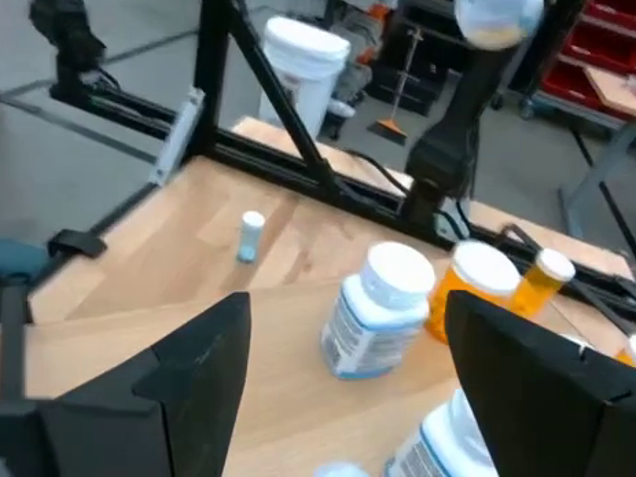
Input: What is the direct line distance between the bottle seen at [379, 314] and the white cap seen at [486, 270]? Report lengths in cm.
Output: The distance from the bottle seen at [379, 314] to the white cap seen at [486, 270] is 9.5 centimetres.
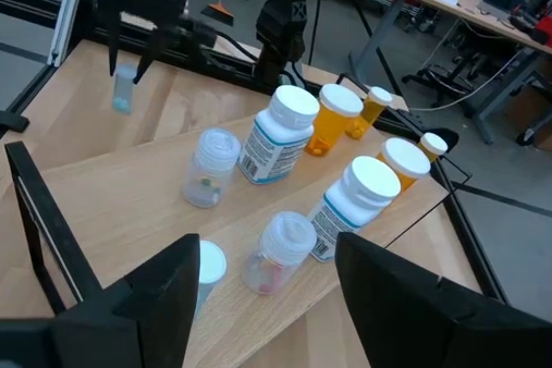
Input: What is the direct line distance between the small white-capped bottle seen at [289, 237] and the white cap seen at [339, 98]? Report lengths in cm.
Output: The distance from the small white-capped bottle seen at [289, 237] to the white cap seen at [339, 98] is 18.5 centimetres.
